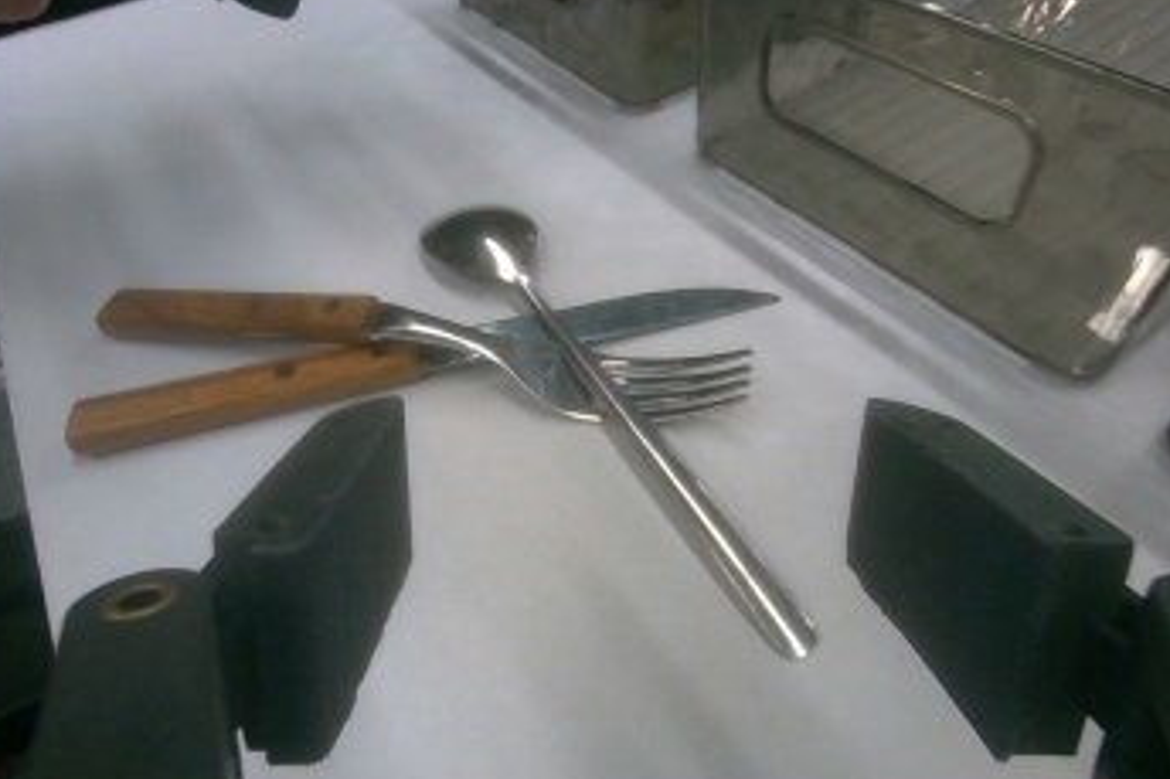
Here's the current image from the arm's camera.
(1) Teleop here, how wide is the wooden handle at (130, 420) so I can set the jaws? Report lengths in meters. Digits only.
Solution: 0.015
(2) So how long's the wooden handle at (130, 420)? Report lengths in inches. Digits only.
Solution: 3.8
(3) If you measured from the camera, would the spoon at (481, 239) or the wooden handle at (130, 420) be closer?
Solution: wooden handle
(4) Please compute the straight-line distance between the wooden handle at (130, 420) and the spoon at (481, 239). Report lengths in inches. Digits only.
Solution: 4.6
